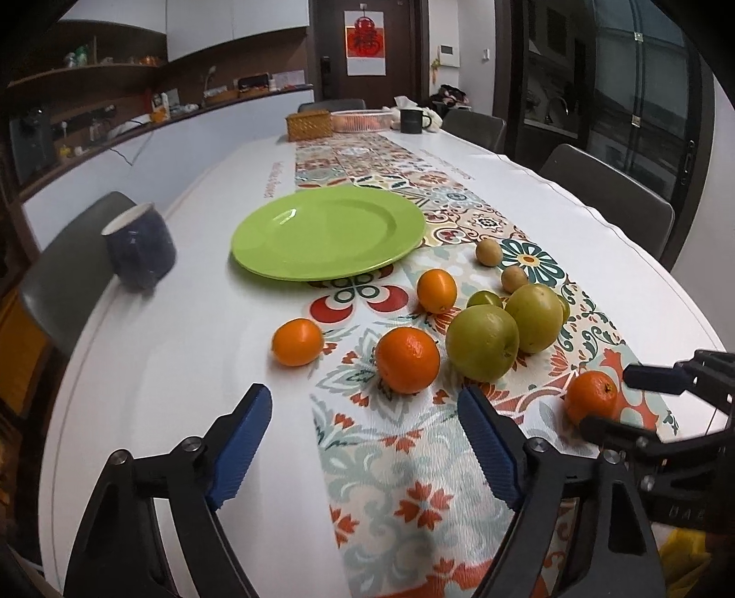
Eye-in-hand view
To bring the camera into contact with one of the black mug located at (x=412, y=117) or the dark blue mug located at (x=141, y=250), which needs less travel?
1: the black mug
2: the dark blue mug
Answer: 2
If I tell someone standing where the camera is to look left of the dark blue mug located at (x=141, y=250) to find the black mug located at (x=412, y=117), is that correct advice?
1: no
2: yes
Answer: 1
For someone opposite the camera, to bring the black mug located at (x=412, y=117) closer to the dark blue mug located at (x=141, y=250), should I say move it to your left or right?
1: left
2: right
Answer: 2
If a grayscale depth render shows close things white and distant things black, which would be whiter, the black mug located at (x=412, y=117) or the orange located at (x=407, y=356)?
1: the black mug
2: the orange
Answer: 2
